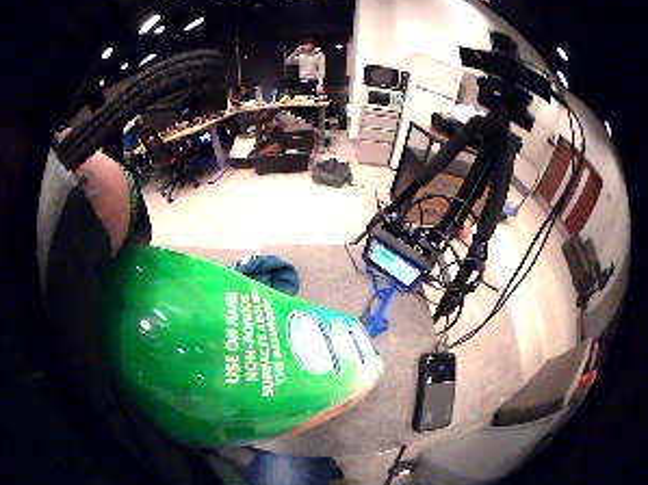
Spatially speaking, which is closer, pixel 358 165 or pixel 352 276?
pixel 352 276

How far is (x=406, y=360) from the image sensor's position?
226mm

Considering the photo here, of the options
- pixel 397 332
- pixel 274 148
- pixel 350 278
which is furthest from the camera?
pixel 274 148

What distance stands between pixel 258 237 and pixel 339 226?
62.4 cm

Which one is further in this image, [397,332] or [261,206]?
[261,206]

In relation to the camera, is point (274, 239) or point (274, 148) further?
point (274, 148)

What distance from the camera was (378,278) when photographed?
33.5 cm

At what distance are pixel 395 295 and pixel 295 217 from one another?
3.672ft

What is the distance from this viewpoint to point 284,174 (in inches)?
74.16

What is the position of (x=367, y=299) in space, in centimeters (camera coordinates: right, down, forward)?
(8.6, 11.6, 31.2)

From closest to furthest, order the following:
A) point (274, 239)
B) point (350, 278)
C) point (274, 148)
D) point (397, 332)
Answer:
1. point (397, 332)
2. point (350, 278)
3. point (274, 239)
4. point (274, 148)

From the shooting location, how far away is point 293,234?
1.199m

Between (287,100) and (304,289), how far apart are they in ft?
7.855

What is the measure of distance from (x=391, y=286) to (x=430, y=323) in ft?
0.360

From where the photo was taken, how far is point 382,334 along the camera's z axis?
0.264 metres

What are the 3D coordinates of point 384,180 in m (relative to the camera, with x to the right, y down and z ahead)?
(0.615, -0.632, 1.537)

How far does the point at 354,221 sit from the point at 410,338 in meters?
1.005

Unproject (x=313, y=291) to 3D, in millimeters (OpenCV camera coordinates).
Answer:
(-23, 103, 339)

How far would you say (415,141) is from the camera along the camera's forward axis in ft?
3.002

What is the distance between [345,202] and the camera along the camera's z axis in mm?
1352

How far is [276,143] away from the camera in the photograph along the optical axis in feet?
5.508

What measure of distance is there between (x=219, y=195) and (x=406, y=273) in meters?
2.168

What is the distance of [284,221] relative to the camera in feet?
4.274
